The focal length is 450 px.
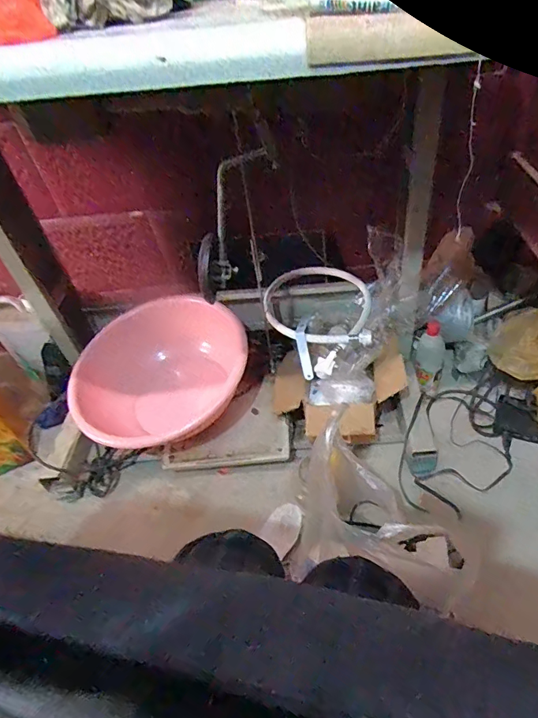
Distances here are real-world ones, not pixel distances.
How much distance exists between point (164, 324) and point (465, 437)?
737 millimetres

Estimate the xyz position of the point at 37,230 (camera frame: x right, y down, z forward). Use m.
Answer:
(-0.481, -0.262, 1.054)

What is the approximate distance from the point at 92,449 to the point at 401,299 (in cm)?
74.5

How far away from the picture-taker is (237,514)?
894 millimetres

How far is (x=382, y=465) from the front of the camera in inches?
36.52

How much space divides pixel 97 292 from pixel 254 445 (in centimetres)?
59.1

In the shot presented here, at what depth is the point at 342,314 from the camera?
101.6 cm

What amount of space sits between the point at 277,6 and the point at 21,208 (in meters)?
0.67

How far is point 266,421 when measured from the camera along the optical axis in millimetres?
977

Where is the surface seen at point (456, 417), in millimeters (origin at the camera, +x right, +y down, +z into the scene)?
(444, 140, 1001)

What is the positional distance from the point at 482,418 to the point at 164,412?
0.73 m

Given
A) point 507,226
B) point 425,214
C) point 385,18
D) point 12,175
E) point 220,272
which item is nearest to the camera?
point 385,18

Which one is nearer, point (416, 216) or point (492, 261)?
point (416, 216)

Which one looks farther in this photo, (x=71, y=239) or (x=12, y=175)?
(x=71, y=239)

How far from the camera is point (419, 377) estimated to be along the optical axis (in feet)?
3.31

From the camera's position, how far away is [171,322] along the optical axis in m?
1.08

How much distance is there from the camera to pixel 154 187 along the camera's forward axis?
3.238ft

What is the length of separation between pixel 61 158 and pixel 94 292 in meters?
0.33

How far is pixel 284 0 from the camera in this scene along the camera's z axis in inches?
20.92

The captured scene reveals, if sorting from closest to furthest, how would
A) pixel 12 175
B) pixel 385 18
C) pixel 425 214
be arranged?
pixel 385 18 < pixel 425 214 < pixel 12 175

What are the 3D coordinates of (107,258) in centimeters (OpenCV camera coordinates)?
(-39.4, -24.1, 121.3)

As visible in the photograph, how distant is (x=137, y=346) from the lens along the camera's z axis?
1062 millimetres

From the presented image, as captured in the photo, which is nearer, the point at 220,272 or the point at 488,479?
the point at 220,272
